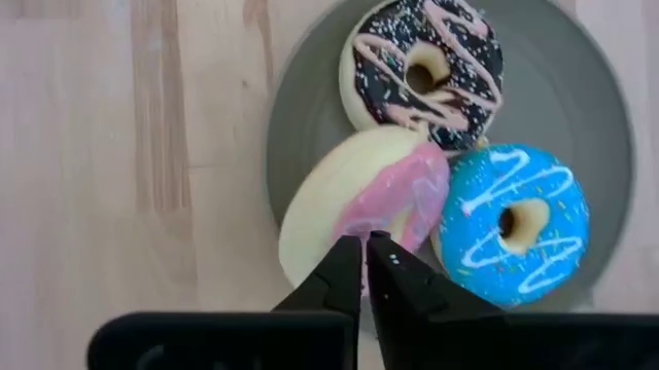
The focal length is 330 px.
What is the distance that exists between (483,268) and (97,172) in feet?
0.64

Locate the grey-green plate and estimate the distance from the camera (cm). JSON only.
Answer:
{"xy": [577, 94], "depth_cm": 20.0}

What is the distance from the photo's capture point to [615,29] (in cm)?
20.9

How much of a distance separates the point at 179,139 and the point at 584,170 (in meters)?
0.23

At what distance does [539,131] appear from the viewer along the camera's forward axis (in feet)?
0.64

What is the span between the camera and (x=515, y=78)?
0.638 ft

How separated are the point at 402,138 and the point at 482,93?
0.172ft

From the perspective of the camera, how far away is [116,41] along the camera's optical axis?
0.17 m

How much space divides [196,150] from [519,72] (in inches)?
7.44

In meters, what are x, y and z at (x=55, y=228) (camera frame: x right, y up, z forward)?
(-0.139, -0.021, 0.167)

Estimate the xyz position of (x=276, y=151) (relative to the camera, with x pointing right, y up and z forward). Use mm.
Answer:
(-29, 19, 179)

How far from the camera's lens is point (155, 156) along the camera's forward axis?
6.83 inches

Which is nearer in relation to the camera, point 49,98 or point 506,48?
point 49,98

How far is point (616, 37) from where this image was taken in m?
0.21

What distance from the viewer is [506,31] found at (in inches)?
7.76

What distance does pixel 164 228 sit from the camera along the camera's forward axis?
17.3 centimetres

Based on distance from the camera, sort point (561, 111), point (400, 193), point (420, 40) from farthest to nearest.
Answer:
point (561, 111) > point (420, 40) > point (400, 193)

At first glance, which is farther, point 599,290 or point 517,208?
point 599,290
